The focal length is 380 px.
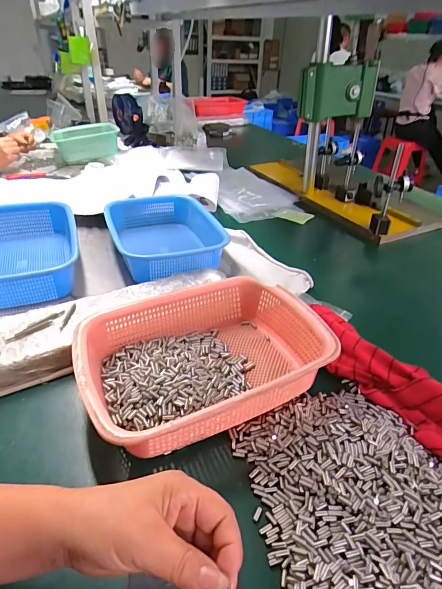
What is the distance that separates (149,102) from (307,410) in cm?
151.5

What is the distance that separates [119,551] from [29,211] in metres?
0.710

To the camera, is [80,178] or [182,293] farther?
[80,178]

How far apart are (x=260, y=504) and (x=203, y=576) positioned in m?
0.141

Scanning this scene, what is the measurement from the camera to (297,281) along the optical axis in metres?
0.705

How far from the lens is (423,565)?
0.325 m

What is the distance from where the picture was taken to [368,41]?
0.941 metres

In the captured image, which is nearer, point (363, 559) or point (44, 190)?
point (363, 559)

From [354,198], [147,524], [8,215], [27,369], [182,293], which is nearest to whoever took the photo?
[147,524]

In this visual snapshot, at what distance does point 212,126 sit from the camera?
1790mm

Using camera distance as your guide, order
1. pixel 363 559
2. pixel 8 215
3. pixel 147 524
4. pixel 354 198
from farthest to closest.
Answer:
pixel 354 198 → pixel 8 215 → pixel 363 559 → pixel 147 524

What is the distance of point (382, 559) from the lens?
0.330 meters

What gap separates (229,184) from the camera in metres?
1.139

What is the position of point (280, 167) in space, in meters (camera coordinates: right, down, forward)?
(0.198, -0.425, 1.264)

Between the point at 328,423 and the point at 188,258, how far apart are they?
1.198 ft

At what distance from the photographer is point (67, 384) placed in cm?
49.6

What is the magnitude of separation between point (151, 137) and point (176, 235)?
0.840 meters

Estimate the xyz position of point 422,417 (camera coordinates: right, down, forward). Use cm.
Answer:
(23.8, 14.5, 44.8)

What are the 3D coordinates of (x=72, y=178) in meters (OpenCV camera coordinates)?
(-0.446, -0.351, 1.142)

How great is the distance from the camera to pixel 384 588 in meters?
0.313

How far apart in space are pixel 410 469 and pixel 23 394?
45.2 centimetres

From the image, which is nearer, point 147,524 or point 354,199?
point 147,524

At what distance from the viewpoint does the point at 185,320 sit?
56.7 cm
